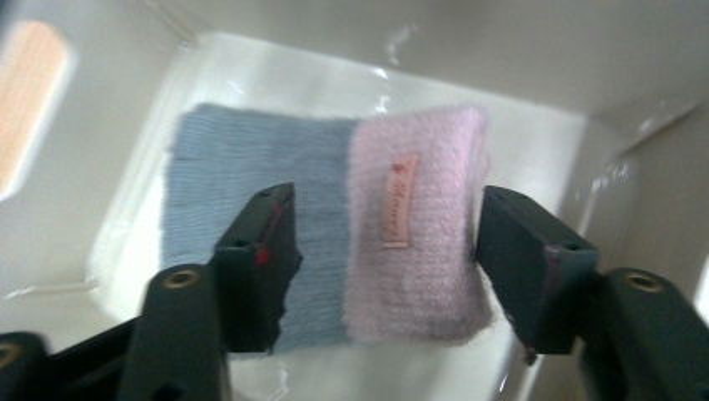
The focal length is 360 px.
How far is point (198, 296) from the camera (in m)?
0.06
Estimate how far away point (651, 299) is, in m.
0.06
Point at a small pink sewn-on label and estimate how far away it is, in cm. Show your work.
Position in the image: (402, 171)
Endpoints: (393, 245), (404, 156)
Size in pixels = sqrt((404 - 393)^2 + (245 - 156)^2) = 90 px
Physical size ≈ 2.7 cm
Distance = focal length * physical size / size in pixels = 360 * 2.7 / 90 = 10.8 cm
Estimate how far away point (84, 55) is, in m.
0.17
